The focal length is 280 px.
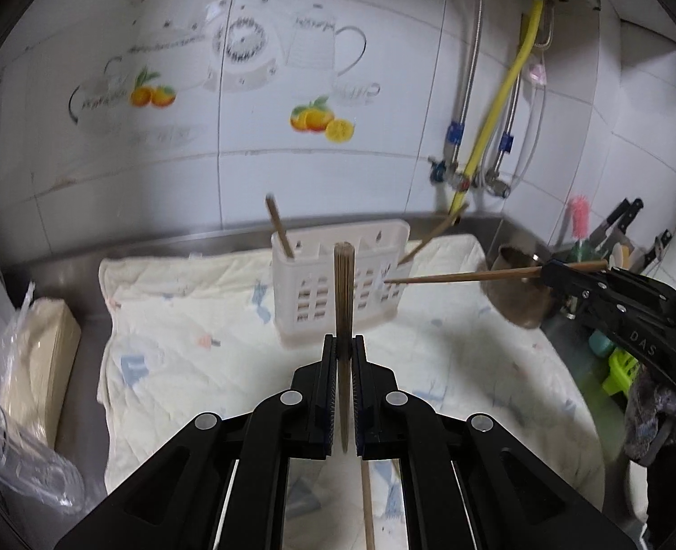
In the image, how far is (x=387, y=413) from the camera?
0.075 metres

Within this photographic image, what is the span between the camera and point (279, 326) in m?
0.367

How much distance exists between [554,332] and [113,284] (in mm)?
815

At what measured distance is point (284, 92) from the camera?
1.018 feet

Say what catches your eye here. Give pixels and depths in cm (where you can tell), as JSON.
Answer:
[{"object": "white perforated plastic utensil basket", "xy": [303, 275], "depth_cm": 30.1}, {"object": "yellow hose", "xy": [499, 105], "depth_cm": 36.3}, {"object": "plastic-wrapped beige block", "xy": [41, 356]}, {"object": "cream quilted cloth", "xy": [198, 325], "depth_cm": 36.4}]

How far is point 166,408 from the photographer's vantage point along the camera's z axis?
25.5 cm

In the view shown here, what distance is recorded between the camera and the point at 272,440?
0.063 metres

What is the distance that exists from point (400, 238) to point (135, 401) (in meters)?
0.431

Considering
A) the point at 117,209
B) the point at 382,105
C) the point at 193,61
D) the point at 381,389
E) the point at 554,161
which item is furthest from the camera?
the point at 554,161

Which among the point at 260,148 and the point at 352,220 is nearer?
the point at 260,148

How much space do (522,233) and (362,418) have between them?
0.674 meters

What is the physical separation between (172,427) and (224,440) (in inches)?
10.29

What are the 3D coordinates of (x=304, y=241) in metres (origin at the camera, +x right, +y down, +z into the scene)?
(-0.042, -0.042, 0.347)

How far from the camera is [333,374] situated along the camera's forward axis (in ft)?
0.313

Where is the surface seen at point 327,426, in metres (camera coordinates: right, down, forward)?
(-0.003, 0.044, 0.072)

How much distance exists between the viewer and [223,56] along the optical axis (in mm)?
247

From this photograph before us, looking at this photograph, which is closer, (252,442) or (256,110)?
(252,442)

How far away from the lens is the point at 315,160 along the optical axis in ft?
1.282
